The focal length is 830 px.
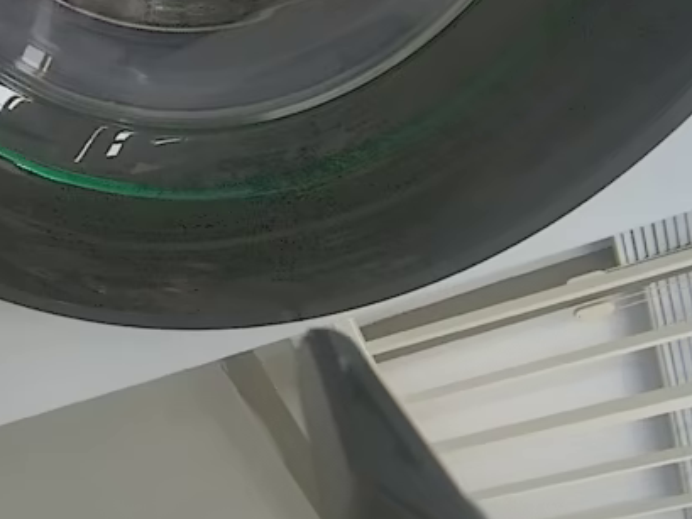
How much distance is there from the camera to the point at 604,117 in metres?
0.373

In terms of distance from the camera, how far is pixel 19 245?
0.385 m

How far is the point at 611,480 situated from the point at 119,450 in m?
1.200

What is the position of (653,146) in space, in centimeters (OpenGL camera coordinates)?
(12.1, 4.5, -37.3)

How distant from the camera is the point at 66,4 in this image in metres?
0.399

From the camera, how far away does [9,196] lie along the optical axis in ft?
1.251

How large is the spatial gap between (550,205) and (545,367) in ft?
4.370

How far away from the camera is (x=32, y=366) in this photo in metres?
0.458

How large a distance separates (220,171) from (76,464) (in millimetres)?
657

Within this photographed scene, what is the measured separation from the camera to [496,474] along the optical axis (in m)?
1.869

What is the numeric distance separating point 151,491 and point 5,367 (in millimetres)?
714

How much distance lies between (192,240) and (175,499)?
2.927ft

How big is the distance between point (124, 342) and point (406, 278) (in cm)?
15.9

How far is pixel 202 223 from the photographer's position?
403mm

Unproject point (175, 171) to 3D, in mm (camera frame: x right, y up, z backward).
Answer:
(-83, 44, -403)

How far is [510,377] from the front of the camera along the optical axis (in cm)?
170.7

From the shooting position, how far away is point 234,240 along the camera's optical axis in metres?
0.404

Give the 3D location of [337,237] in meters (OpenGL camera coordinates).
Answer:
(-0.005, 0.010, -0.405)
